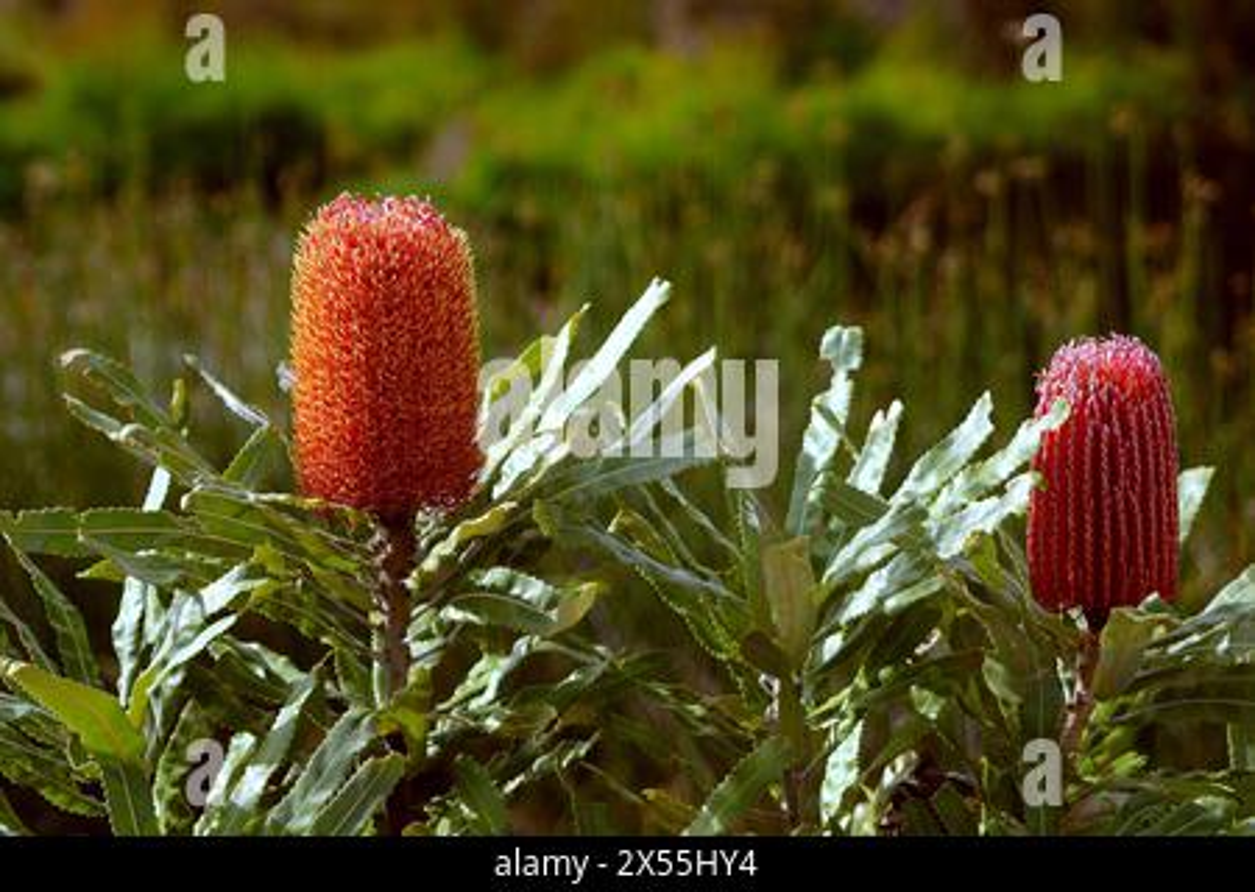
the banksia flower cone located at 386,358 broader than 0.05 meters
yes
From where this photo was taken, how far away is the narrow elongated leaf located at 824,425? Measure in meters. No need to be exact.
Estimated at 1.5 meters.
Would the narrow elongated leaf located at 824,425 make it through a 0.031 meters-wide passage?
yes
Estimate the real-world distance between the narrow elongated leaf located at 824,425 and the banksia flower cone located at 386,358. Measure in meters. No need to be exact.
Roughly 0.2 meters.
